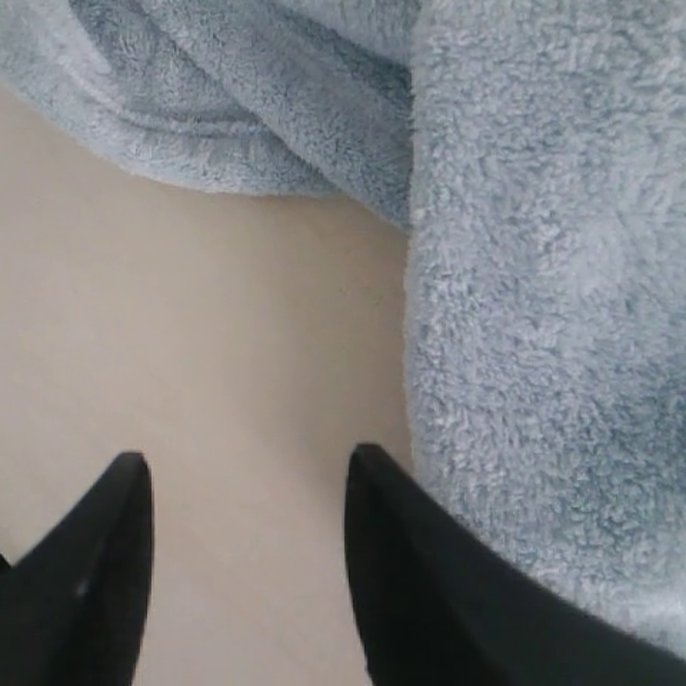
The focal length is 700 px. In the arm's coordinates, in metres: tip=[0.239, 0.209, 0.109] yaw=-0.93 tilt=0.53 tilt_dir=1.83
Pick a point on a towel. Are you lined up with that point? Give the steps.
Towel: pixel (529, 132)
Where the gripper would land: (413, 365)
Gap right in the image ≈ 0.032 m
Gap up in the image ≈ 0.066 m
Image right, in the arm's axes = (cos(yaw), sin(yaw)) = (cos(-0.93), sin(-0.93)) = (0.598, -0.802)
Image up, in the arm's axes = (-sin(yaw), cos(yaw)) = (0.802, 0.598)
Move = gap right × image right + gap up × image up = 0.032 × (0.598, -0.802) + 0.066 × (0.802, 0.598) = (0.072, 0.014) m
Target = tip + move = (0.239, 0.209) + (0.072, 0.014) = (0.311, 0.223) m
Length of the move = √(0.072² + 0.014²) = 0.073 m
Lined up (within 0.02 m)? 0.073 ≥ 0.02, so no
